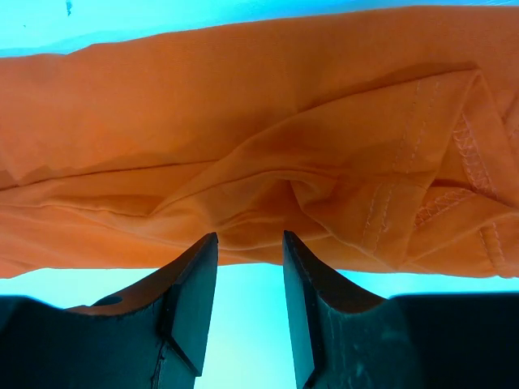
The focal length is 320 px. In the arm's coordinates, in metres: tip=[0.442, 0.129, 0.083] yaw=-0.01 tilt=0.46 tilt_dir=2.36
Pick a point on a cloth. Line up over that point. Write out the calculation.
Cloth: pixel (268, 146)
Going straight down, the gripper lands at: (279, 188)
Gap right in the picture ≈ -0.007 m
Gap up in the picture ≈ 0.026 m
Picture right, in the arm's axes = (cos(yaw), sin(yaw)) = (cos(-0.01), sin(-0.01)) = (1.000, -0.010)
Picture up, in the arm's axes = (-sin(yaw), cos(yaw)) = (0.010, 1.000)
Move = gap right * picture right + gap up * picture up = -0.007 * (1.000, -0.010) + 0.026 * (0.010, 1.000) = (-0.007, 0.026) m
Target = tip + move = (0.442, 0.129) + (-0.007, 0.026) = (0.435, 0.155) m
Distance to move = sqrt((-0.007)^2 + 0.026^2) = 0.027 m
Lined up before moving (within 0.02 m)? 0.027 >= 0.02, so no
